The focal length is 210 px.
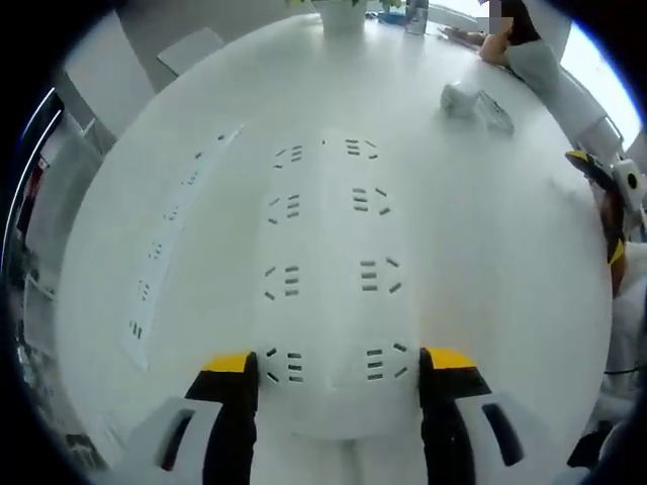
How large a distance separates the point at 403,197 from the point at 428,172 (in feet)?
0.135

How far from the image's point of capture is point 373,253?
12.8cm

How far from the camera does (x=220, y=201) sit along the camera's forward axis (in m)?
0.180

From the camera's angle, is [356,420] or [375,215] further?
[375,215]

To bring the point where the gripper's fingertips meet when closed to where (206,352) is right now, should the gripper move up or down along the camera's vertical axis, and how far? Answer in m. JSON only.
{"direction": "down", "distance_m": 0.028}

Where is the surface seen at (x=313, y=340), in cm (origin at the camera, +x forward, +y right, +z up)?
(10.7, -1.0, -4.5)

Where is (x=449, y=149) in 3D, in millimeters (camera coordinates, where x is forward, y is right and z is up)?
(181, 123, 111)

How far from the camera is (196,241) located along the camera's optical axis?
0.170 m

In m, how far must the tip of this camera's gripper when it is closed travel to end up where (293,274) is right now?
0.044

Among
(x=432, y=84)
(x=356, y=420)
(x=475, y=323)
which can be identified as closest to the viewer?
(x=356, y=420)

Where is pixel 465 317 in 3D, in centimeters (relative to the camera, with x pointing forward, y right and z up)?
(13.3, 9.9, -4.7)

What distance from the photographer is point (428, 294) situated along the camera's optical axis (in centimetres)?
14.1

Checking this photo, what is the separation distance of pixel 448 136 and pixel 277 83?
26.4 cm

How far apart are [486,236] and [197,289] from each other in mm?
253

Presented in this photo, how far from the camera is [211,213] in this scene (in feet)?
0.581

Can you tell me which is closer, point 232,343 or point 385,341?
point 385,341

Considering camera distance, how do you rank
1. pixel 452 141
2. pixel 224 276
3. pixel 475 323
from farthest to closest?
pixel 452 141 > pixel 224 276 > pixel 475 323

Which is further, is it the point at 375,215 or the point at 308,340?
the point at 375,215

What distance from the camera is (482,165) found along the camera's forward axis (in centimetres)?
17.3

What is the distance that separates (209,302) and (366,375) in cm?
13.1

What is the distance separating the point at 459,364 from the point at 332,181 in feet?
0.456

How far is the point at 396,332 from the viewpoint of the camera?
0.109 meters

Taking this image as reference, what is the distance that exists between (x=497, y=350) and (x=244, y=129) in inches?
13.57

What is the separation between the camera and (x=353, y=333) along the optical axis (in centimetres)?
10.8

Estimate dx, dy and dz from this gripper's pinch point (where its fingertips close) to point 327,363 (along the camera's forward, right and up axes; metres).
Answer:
(-0.022, 0.000, -0.006)

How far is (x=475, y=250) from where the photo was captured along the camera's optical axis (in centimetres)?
14.8

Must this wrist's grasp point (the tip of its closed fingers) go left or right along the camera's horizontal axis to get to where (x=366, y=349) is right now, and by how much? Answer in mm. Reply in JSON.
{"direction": "right", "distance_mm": 20}
